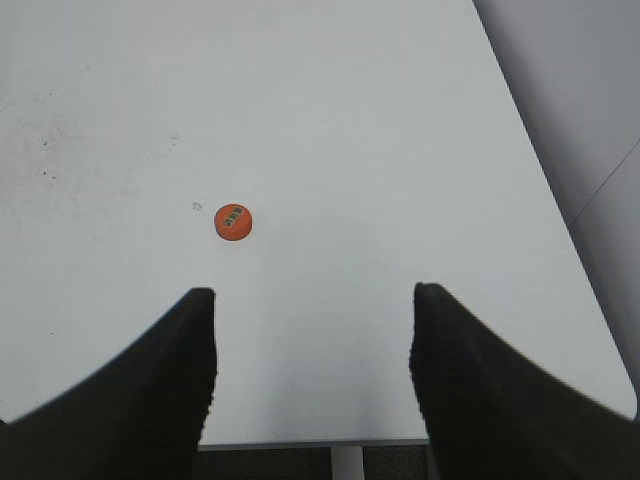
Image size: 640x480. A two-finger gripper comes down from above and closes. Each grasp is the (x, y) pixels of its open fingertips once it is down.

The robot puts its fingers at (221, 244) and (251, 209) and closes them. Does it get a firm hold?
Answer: Yes

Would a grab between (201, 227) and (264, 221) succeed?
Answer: Yes

